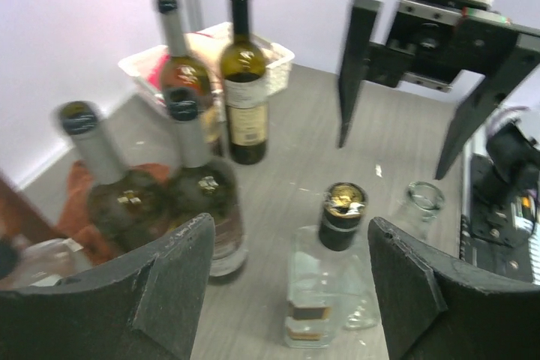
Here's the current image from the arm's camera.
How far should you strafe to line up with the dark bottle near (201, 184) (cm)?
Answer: 8.6 cm left.
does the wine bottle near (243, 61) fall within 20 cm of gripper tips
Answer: no
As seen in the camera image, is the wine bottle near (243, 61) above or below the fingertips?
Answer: In the camera image, the wine bottle near (243, 61) is above the fingertips.
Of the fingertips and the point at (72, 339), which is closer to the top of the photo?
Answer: The fingertips are nearer the top of the photo than the point at (72, 339).
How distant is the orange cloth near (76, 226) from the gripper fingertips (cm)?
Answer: The gap is 44.1 cm.
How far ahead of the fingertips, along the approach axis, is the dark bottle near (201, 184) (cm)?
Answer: Close to 11.3 cm.
